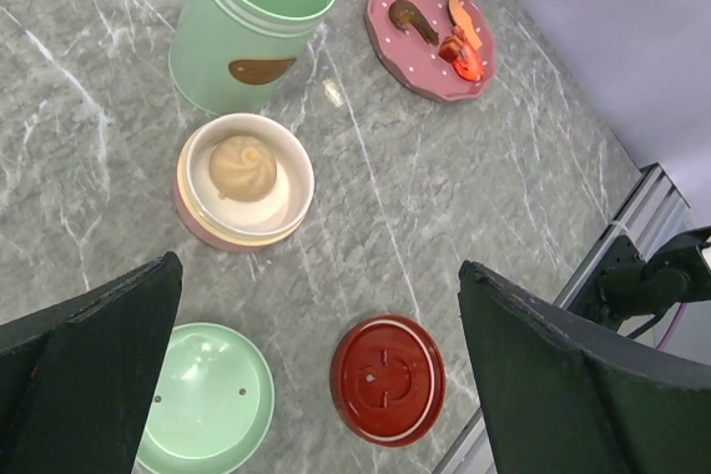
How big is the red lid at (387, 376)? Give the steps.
Physical size: about 11.6 cm
Endpoints: (387, 316), (387, 445)
Size in pixels = 445 - 316 = 129 px
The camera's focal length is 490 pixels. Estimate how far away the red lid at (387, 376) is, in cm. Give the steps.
Depth = focal length * physical size / size in pixels = 490 * 11.6 / 129 = 44.1 cm
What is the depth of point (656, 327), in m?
0.670
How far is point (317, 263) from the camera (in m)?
0.470
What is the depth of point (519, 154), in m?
0.647
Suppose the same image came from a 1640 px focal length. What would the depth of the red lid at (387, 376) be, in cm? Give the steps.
Depth = focal length * physical size / size in pixels = 1640 * 11.6 / 129 = 147.5 cm
